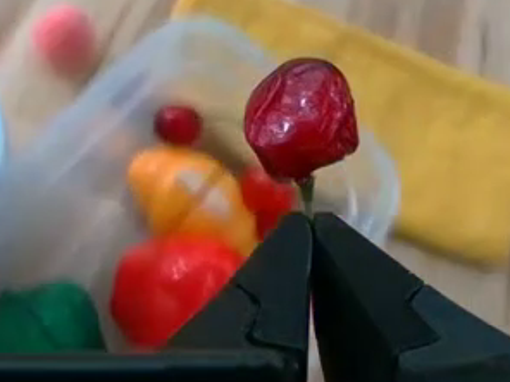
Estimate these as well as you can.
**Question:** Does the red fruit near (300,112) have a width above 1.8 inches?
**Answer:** No.

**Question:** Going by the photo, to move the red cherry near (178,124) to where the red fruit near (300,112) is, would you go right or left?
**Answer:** right

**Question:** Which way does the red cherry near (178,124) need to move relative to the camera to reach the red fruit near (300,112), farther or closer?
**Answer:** closer

